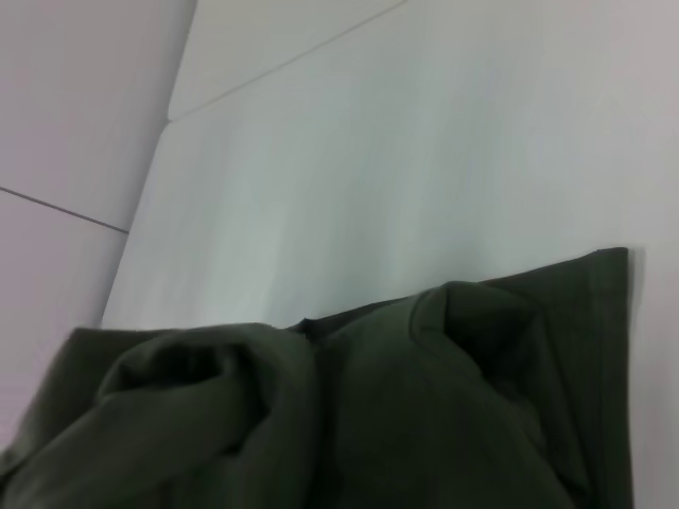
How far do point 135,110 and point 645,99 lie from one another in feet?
2.437

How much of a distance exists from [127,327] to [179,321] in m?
0.146

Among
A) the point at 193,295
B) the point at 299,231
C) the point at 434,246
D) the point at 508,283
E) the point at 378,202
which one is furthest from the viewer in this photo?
the point at 193,295

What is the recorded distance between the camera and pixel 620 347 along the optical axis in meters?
0.278

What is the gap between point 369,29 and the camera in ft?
1.740

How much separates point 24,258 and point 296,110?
44.5cm

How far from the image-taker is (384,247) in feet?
1.393

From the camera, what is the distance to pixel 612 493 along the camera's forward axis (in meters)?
0.262

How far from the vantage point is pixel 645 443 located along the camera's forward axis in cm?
26.0

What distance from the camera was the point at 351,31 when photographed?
55.2 centimetres

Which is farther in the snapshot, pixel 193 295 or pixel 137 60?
pixel 137 60

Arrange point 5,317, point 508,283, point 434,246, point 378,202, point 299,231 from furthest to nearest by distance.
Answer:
point 5,317 → point 299,231 → point 378,202 → point 434,246 → point 508,283

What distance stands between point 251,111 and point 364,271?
1.005ft

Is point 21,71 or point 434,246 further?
point 21,71

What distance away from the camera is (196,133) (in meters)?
0.782

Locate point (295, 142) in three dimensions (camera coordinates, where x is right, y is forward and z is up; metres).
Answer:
(-0.045, 0.573, 0.102)

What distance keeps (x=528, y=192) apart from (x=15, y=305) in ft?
2.276

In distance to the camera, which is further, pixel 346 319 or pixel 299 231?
pixel 299 231

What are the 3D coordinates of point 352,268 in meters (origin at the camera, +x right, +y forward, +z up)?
(0.004, 0.443, -0.008)

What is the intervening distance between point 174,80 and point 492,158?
67.8 centimetres

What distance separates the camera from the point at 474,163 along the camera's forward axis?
1.263 feet

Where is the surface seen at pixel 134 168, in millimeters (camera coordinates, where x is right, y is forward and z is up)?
(-295, 898, 124)

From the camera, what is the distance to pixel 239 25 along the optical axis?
30.35 inches
